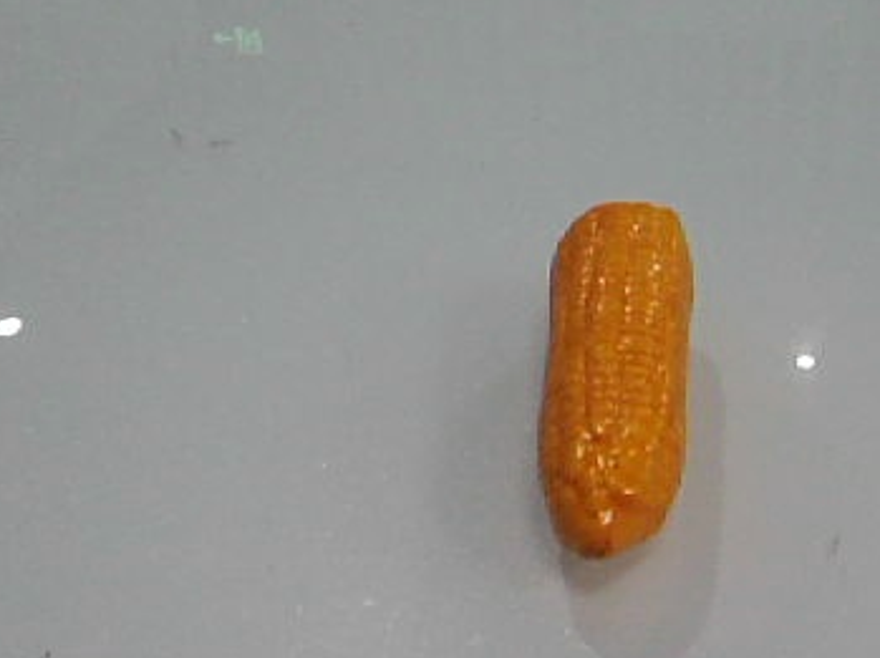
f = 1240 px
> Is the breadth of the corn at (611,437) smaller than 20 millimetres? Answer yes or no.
no
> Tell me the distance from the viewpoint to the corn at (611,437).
31 centimetres
